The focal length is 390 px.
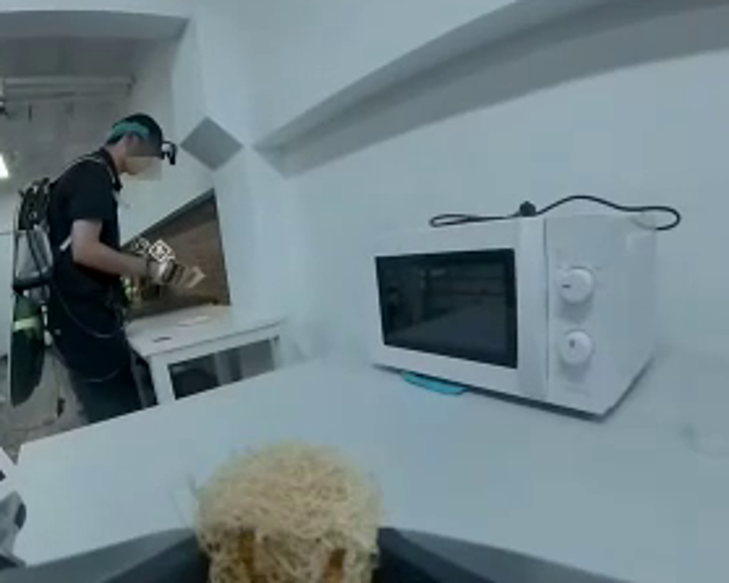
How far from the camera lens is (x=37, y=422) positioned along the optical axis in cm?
217.7

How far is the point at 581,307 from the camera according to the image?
1.473 ft

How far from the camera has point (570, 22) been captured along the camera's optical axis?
80.4 centimetres

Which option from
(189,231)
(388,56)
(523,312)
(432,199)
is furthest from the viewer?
(189,231)

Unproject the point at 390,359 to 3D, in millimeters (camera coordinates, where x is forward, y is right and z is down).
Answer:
(708, 49, 122)

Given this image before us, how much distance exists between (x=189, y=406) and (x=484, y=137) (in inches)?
37.83

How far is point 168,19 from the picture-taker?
145.3cm

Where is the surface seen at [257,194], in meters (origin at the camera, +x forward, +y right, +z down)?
(1.617, -0.444, -0.418)

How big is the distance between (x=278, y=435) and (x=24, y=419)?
3.10m

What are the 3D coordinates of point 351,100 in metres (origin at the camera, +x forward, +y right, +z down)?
(1.268, -0.029, -0.635)

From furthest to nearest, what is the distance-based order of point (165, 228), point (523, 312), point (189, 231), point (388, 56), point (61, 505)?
point (165, 228) > point (189, 231) > point (388, 56) > point (523, 312) > point (61, 505)

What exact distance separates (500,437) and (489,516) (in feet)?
0.49

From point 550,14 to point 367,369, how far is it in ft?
2.91

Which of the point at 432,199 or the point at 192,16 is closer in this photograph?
the point at 432,199

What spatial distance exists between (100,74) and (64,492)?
389.6 cm

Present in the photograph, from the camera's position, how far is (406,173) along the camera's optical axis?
123.5 cm

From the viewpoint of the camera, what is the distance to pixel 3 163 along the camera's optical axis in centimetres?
348.4

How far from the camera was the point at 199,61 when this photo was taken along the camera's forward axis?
1463 millimetres

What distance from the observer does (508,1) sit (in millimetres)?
768

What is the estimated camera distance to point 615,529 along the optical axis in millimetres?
275

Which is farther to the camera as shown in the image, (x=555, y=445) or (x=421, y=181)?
(x=421, y=181)

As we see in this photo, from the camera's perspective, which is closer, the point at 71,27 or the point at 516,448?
the point at 516,448

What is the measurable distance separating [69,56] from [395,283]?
3.81 meters
